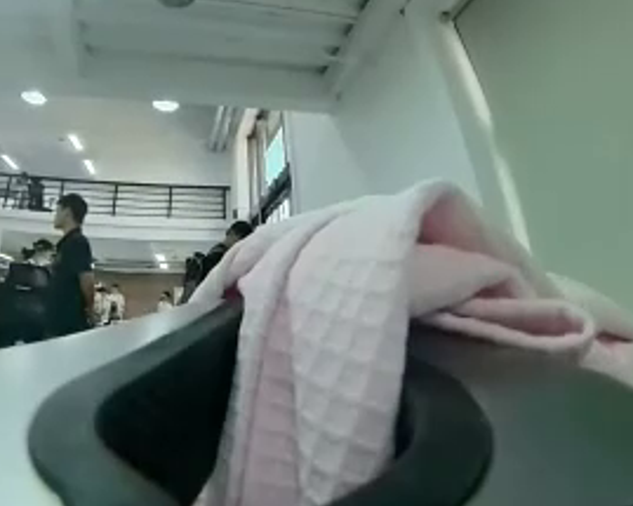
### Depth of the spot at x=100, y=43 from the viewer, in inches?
About 72.3 in.

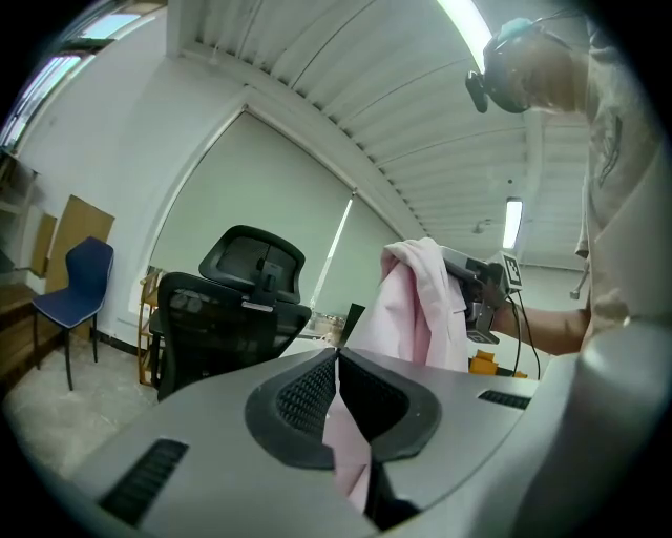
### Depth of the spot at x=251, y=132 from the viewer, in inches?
About 48.9 in.

